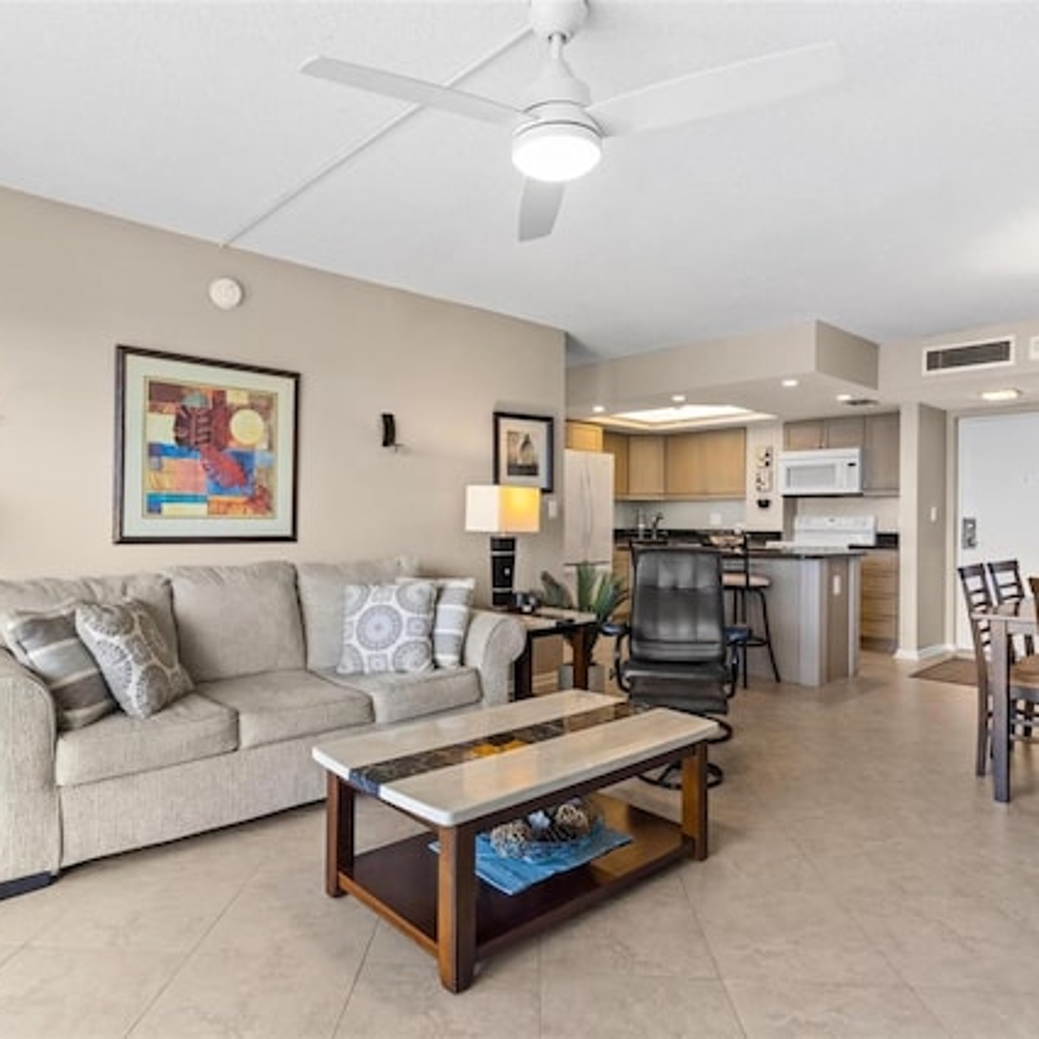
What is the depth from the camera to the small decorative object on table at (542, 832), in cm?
243.8
